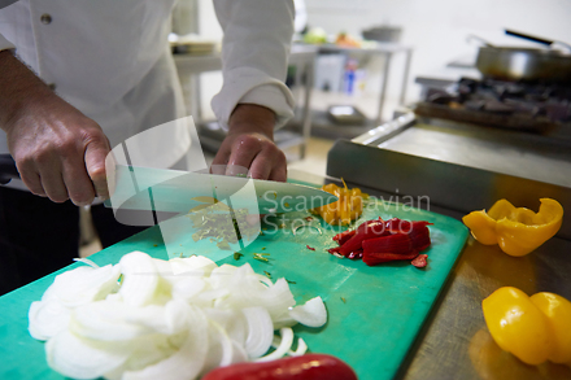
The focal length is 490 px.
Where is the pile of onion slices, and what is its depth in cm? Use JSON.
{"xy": [164, 327], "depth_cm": 35.5}
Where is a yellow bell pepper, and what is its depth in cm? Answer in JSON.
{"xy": [515, 226], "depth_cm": 50.8}
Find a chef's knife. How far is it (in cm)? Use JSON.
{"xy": [188, 188], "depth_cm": 55.9}
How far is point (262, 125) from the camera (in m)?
0.635
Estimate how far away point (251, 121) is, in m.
0.627
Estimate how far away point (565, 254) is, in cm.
54.2
